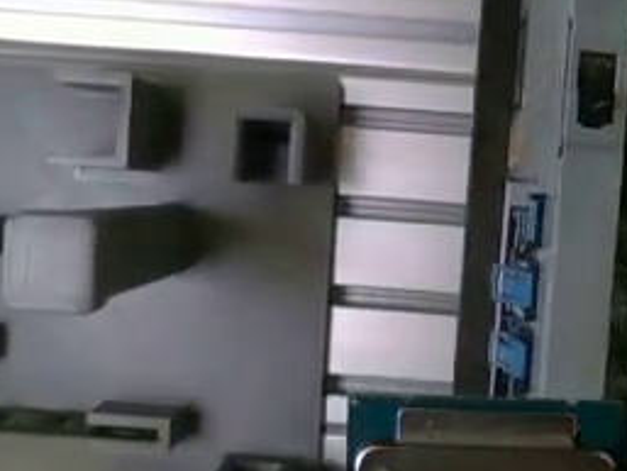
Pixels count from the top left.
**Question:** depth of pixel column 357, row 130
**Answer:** 42.1 centimeters

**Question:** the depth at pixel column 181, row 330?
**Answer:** 42.9 centimeters

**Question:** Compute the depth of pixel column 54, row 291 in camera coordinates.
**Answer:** 29.0 centimeters

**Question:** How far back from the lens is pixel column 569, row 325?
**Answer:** 24.6 centimeters

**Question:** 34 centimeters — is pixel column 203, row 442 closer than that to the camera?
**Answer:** no

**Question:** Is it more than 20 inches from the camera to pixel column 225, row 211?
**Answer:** no

